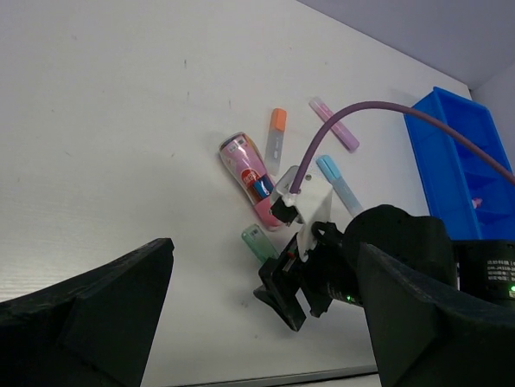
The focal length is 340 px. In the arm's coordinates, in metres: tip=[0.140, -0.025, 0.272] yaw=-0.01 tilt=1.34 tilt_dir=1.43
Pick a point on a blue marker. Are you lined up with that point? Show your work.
Blue marker: pixel (325, 164)
Spot straight below the gripper: (149, 315)
Error right in the picture ~ 0.233 m
Error up in the picture ~ 0.253 m
Picture right, in the arm's axes = (cos(yaw), sin(yaw)) = (cos(-0.01), sin(-0.01)) = (1.000, -0.010)
Picture up, in the arm's axes = (-sin(yaw), cos(yaw)) = (0.010, 1.000)
Move = error right * picture right + error up * picture up = 0.233 * (1.000, -0.010) + 0.253 * (0.010, 1.000) = (0.236, 0.251) m
Goal = tip + move = (0.140, -0.025) + (0.236, 0.251) = (0.376, 0.226) m
Length of the move = sqrt(0.236**2 + 0.251**2) = 0.345 m
Lined up (within 0.02 m)? 0.345 >= 0.02, so no
